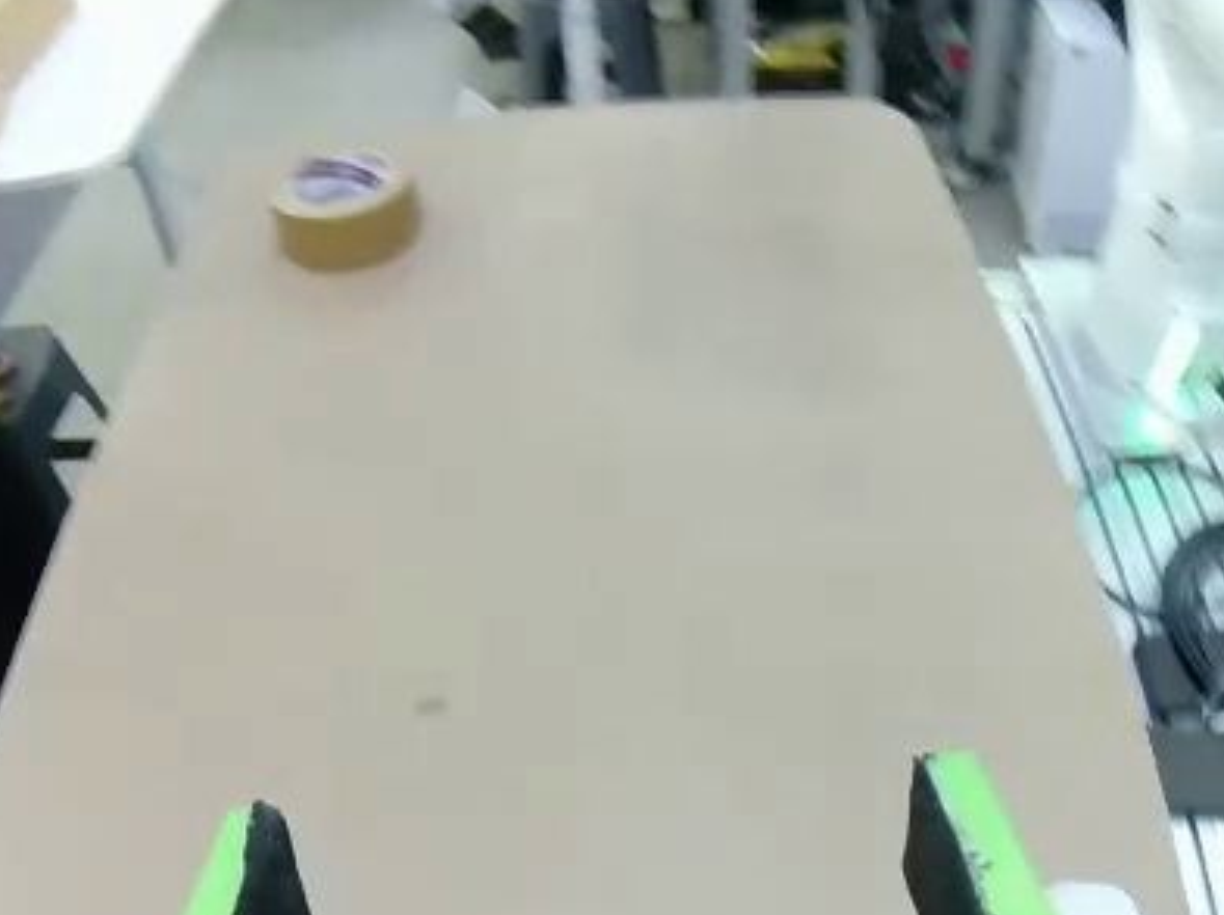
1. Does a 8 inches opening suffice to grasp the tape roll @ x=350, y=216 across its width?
Yes
